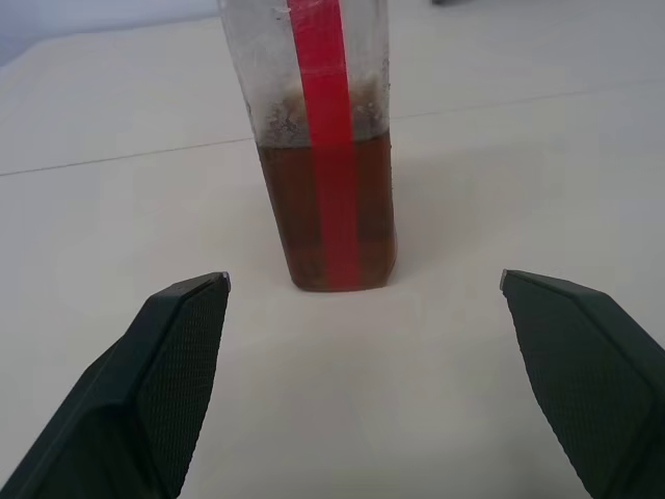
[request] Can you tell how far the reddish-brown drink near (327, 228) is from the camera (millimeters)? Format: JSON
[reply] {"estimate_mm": 146}
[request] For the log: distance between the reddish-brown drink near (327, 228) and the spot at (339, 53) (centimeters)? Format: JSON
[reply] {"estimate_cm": 5.7}
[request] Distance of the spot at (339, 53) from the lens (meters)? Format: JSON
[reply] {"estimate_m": 0.115}
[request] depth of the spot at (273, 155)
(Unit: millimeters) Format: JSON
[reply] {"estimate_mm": 133}
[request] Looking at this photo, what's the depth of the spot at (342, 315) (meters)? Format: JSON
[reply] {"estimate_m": 0.155}
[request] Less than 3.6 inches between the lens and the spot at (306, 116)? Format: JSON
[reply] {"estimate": false}
